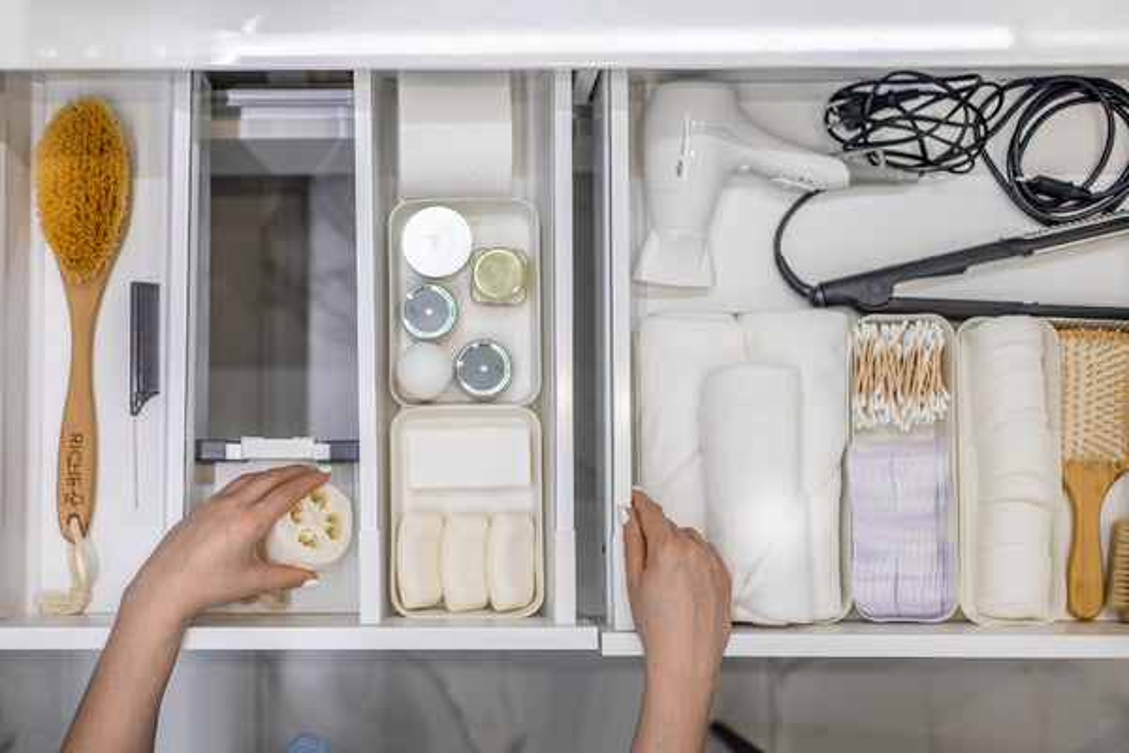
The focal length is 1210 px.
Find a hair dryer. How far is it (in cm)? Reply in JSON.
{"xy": [706, 160], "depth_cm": 94.1}
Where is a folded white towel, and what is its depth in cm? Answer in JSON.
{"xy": [819, 428], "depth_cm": 92.8}
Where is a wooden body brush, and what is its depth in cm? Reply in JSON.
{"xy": [85, 273], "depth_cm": 96.0}
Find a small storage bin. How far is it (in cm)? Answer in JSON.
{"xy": [909, 439], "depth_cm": 94.9}
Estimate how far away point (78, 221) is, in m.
0.945
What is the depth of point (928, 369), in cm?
93.0
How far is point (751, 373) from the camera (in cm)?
90.6
